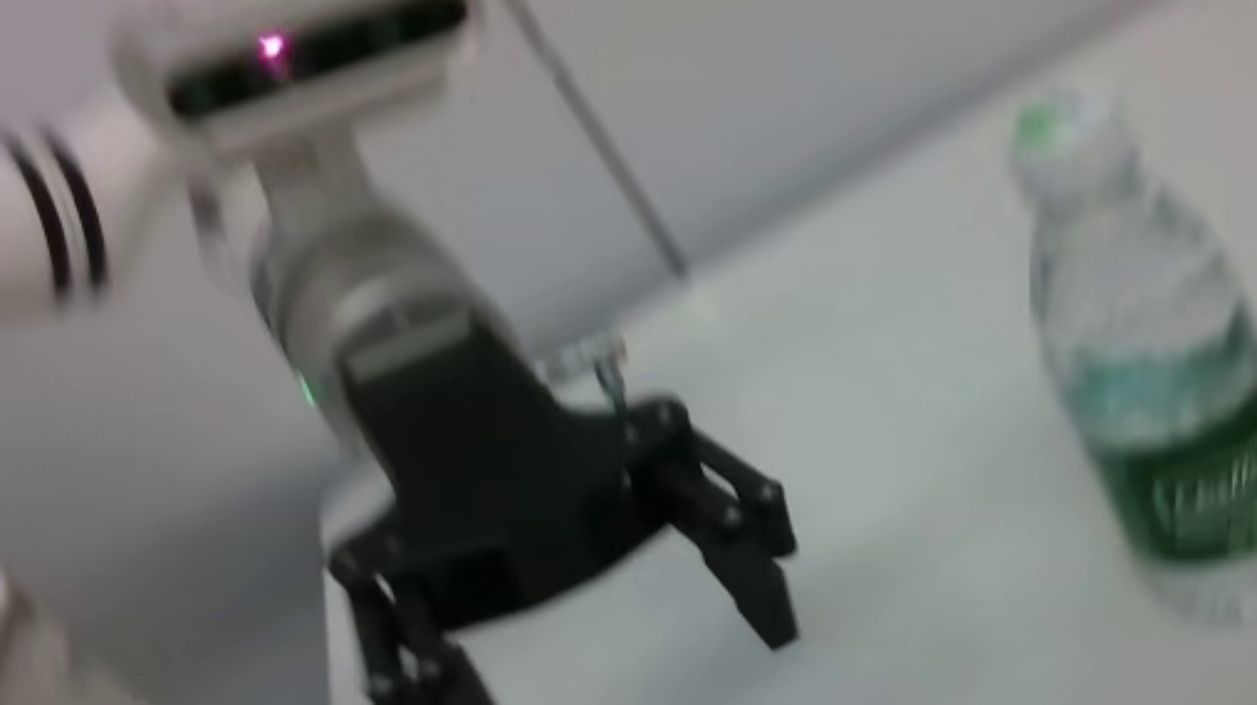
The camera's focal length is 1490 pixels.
1. Quick check: is the bottle more than 8 cm wide?
no
2. With the gripper camera fixed, should the bottle be shifted right or left to centre it horizontally?
left
